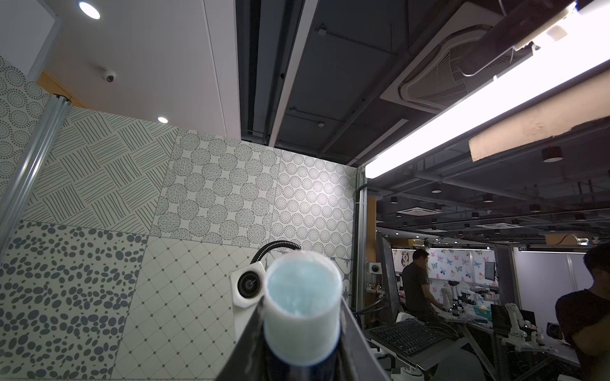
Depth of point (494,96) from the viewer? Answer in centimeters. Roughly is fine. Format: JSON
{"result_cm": 40}
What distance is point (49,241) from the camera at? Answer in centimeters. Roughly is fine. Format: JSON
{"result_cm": 60}
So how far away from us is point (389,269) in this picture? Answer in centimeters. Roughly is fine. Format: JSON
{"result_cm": 72}
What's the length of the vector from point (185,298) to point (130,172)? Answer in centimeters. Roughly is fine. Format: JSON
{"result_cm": 41}
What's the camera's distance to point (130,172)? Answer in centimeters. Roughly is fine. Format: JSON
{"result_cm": 68}
